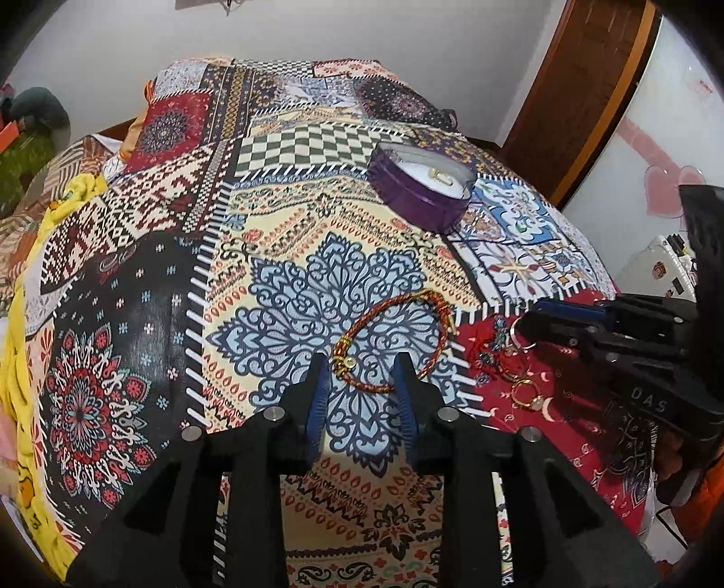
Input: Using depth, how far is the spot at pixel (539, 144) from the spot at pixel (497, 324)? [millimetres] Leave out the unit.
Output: 2072
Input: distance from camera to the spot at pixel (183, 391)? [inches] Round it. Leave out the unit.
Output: 4
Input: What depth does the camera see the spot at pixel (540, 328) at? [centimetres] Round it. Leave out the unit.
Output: 14
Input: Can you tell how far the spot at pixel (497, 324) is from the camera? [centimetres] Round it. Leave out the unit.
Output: 16
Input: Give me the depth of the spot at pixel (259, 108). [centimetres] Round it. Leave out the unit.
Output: 44
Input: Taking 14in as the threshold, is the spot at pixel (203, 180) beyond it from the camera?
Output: No
